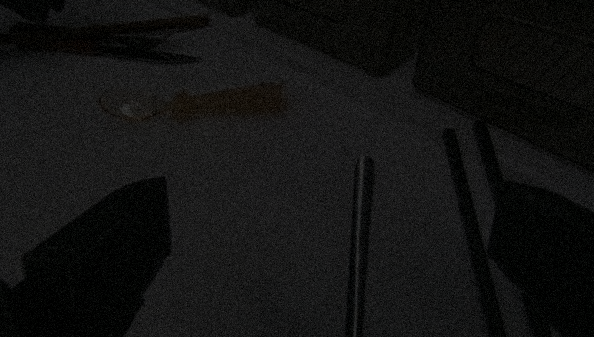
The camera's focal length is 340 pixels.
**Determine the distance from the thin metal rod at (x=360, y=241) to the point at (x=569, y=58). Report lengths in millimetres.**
211

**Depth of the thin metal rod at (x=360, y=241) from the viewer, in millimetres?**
161

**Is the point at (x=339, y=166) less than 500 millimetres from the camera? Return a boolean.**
true

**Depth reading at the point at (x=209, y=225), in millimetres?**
175

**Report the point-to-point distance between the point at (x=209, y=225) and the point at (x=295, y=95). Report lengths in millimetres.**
113

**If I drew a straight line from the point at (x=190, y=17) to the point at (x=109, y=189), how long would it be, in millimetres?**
205

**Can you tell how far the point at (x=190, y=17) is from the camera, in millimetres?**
327

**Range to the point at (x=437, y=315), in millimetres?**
136

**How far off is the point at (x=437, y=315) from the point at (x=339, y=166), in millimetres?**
89

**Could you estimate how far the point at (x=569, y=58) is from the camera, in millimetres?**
237

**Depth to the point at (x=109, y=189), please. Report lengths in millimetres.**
197

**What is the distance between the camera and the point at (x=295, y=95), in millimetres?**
240

